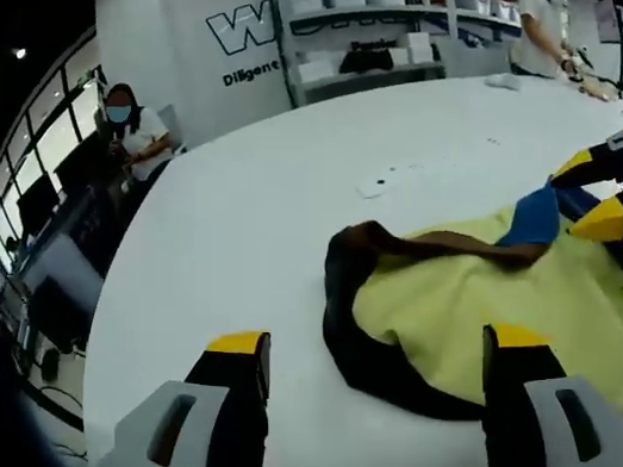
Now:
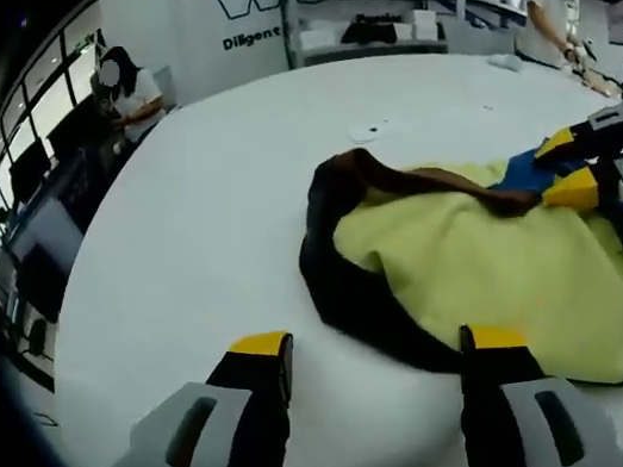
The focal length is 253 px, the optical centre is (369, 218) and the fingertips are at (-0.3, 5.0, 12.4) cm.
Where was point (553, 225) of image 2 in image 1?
[557, 274]
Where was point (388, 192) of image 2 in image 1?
[400, 255]
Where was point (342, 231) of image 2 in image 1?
[360, 304]
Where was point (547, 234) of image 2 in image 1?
[551, 283]
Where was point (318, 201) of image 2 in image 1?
[335, 273]
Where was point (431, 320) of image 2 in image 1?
[445, 379]
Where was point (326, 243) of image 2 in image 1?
[347, 317]
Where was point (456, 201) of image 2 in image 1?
[466, 265]
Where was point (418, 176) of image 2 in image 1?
[428, 244]
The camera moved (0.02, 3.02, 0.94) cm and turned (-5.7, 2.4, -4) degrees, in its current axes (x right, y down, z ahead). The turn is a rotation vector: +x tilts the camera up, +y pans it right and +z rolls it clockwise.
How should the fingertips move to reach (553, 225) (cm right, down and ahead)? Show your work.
Same point in image 1: (557, 274)
Lens distortion: too large to triangulate
Depth ≈ 14.4 cm
Right of the camera ≈ 12.9 cm
Down from the camera ≈ 0.5 cm
Offset = (right, down, depth) - fingertips = (12.9, 0.5, 14.4) - (-0.3, 5.0, 12.4) = (13.2, -4.5, 2.0) cm
If I closed now, would that point be between the fingertips? no
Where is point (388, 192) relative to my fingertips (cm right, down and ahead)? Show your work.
Same point in image 1: (400, 255)
Lens distortion: small
Corrected for the turn = (400, 255) rotated by (5.7, -2.4, 4) degrees = (387, 231)
Shift in y = 231 - 192 = 39 px
Pixels from centre = 231 - 218 = 13 px
Depth = (focal length * move down - pixels from centre * move ahead) / shift = (253 * 3.02 - 13 * 0.94) / 39 = (764.06 - 12.22) / 39 = 751.84 / 39 = 19.3 cm
Right of the camera = (x - centre x) * depth / focal length = (388 - 369) * 19.3 / 253 = 1.4 cm
Down from the camera = (y - centre y) * depth / focal length = (192 - 218) * 19.3 / 253 = -2.0 cm
Offset = (right, down, depth) - fingertips = (1.4, -2.0, 19.3) - (-0.3, 5.0, 12.4) = (1.7, -7.0, 6.9) cm
If I closed now, would that point be between the fingertips? no
